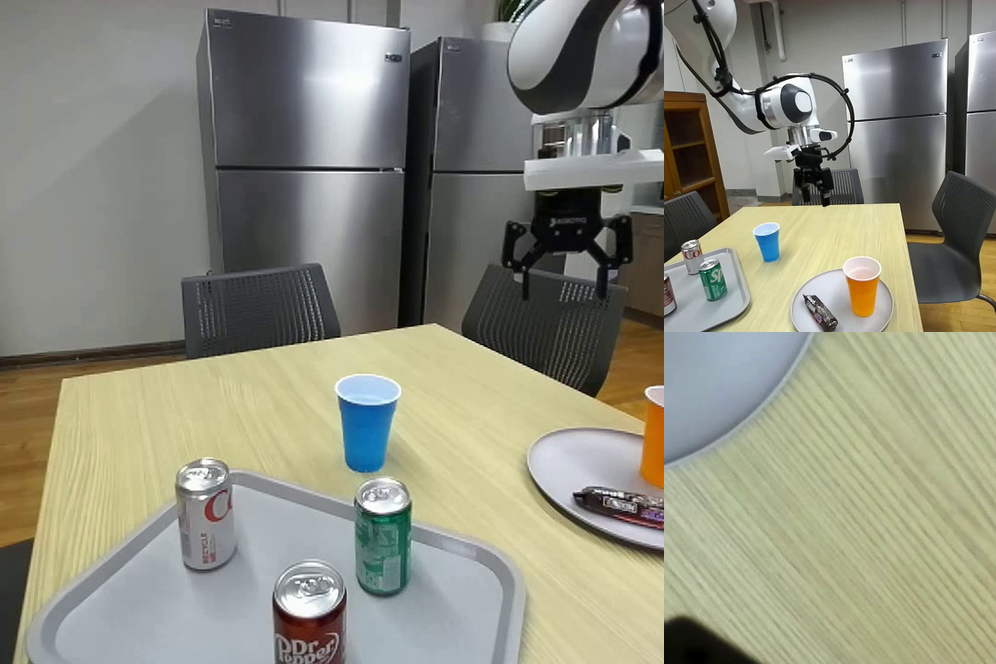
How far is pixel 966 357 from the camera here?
0.404 m

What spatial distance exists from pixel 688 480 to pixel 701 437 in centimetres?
2.7

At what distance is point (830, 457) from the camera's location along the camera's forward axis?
41.8 cm

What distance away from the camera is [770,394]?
0.393 m

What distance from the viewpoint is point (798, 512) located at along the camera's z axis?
0.429 meters

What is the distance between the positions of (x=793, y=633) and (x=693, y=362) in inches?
6.65

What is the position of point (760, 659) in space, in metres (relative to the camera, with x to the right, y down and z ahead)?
(-0.042, 0.094, 0.461)

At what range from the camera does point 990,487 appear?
16.98 inches

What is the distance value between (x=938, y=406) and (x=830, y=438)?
57 mm

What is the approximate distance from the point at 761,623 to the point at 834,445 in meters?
0.115

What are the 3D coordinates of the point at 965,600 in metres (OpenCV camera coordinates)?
(0.073, 0.056, 0.456)

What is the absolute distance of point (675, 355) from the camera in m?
0.391

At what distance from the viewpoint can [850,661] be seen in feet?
1.529

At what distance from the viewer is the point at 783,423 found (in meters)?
0.409

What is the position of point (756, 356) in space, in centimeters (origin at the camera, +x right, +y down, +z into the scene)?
(-3.8, -7.3, 39.2)

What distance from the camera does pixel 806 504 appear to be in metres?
0.428
